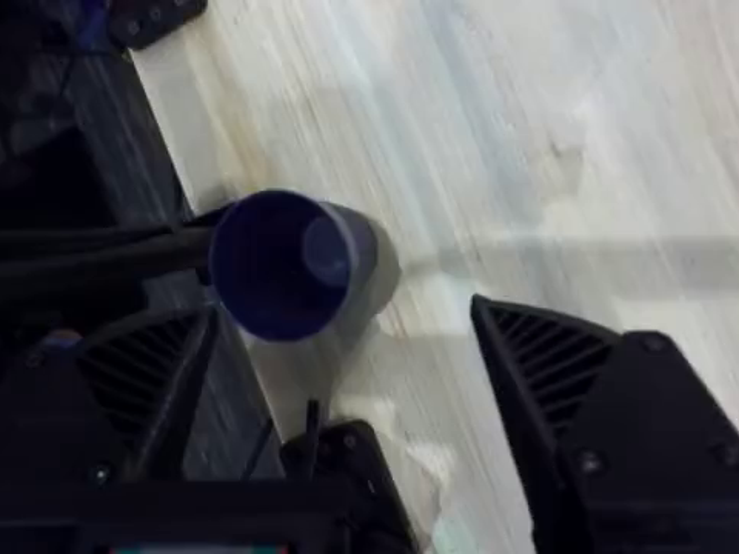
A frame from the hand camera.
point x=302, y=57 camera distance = 363 millimetres
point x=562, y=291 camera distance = 341 millimetres
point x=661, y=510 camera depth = 108 millimetres
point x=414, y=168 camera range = 354 millimetres
